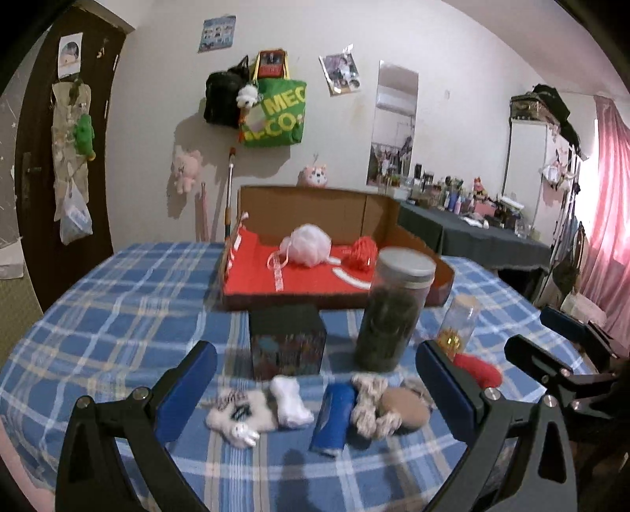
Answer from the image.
> What distance separates point x=458, y=163 from the camera? No need to be exact.
Approximately 56 inches
> I want to know how far point x=335, y=438 is from the camera. No need to be exact.
Approximately 6 inches
> Quick check: how far is point x=335, y=438 from point x=214, y=428? No need to be exact.
Approximately 4 inches
> From the camera, how far is point x=227, y=247? No need to be exact.
Approximately 14 inches
> Give me the depth of point x=428, y=450. No need to be exact.
Approximately 6 inches
